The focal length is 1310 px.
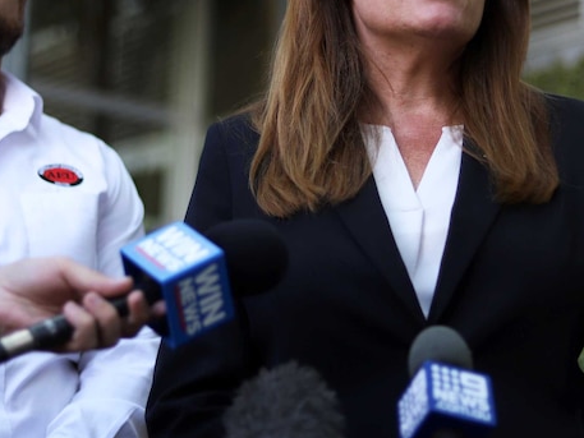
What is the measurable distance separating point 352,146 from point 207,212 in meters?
0.35

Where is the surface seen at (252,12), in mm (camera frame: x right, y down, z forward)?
(-305, -1599, 10038)

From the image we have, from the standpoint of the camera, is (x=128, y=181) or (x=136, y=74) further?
(x=136, y=74)

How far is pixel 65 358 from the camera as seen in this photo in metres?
3.18

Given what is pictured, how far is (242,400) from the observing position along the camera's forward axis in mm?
1897

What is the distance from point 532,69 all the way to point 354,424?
6.23m

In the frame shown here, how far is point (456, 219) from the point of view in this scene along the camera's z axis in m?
2.68

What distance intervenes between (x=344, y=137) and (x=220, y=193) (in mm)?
302

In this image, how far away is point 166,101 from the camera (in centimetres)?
1011

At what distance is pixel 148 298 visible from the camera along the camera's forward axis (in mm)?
1935

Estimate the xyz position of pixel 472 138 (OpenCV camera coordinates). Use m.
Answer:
(0.39, -0.18, 2.86)

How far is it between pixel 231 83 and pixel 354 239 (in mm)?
7523

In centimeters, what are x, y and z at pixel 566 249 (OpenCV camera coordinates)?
(56, 6, 269)

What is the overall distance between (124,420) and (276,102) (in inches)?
32.8

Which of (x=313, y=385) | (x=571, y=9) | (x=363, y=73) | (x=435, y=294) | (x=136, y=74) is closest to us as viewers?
(x=313, y=385)

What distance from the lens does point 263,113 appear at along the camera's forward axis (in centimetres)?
305

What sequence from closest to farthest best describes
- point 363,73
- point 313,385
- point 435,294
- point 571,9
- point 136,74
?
point 313,385 < point 435,294 < point 363,73 < point 571,9 < point 136,74

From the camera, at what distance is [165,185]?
32.5 ft

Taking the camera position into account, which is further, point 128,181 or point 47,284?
point 128,181

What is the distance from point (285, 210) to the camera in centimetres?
275

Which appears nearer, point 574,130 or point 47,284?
point 47,284

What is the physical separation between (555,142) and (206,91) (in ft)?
24.3

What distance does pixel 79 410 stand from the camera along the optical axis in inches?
120
